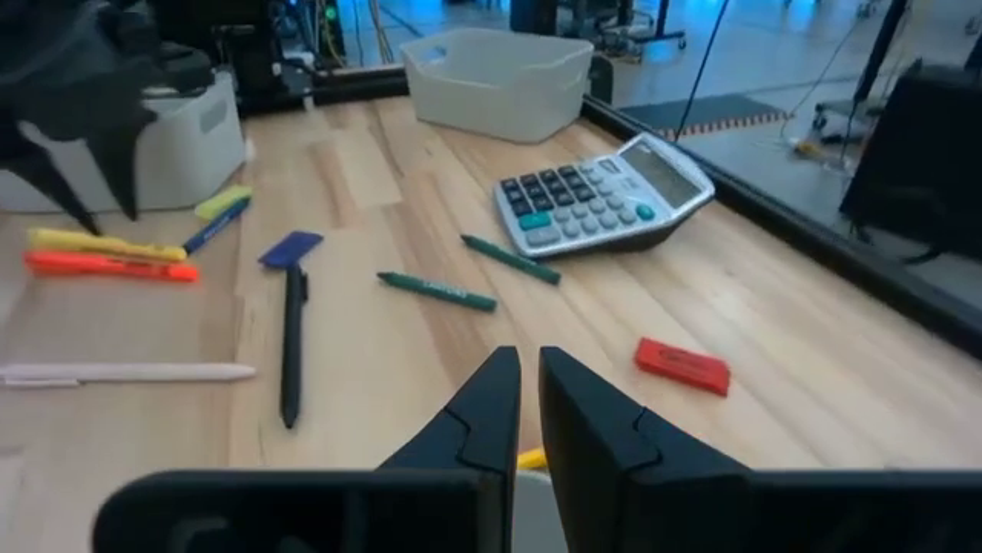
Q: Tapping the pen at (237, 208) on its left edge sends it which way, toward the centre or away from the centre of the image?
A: Toward the centre.
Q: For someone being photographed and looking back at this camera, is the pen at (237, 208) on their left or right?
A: Right.
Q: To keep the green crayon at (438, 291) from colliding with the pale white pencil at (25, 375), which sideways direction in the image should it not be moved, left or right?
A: Left.
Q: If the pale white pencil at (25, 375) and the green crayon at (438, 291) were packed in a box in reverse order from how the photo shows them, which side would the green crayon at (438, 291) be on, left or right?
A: Left.
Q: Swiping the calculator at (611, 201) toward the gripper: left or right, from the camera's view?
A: Left.
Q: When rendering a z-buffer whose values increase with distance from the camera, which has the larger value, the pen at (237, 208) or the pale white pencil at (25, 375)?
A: The pen.
